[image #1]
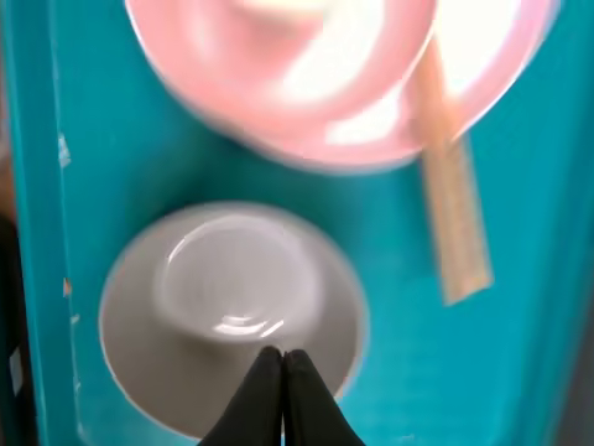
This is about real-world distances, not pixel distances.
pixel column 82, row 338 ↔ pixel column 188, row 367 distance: 3in
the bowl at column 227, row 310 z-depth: 9in
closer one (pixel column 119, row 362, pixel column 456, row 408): pixel column 119, row 362
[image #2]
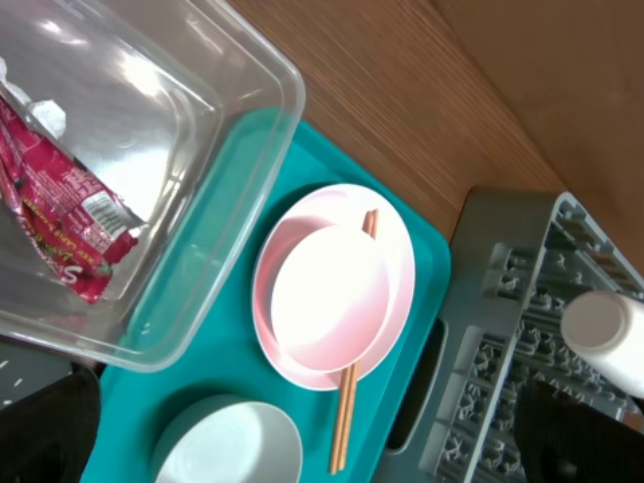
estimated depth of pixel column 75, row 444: 3in
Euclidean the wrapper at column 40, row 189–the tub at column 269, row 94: 6in
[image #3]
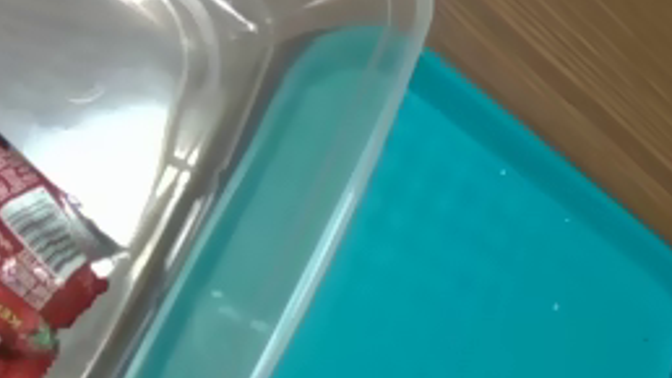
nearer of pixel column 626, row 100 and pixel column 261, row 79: pixel column 261, row 79
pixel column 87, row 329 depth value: 12in
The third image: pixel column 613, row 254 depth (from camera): 17in
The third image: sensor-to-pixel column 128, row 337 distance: 12in
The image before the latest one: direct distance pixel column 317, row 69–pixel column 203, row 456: 13in
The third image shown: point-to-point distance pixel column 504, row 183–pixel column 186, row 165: 6in
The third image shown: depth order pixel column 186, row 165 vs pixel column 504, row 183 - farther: pixel column 504, row 183
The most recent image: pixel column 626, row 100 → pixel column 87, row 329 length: 12in
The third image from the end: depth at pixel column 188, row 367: 8in
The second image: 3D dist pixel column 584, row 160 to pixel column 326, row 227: 16in
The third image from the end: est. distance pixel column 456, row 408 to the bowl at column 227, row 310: 6in
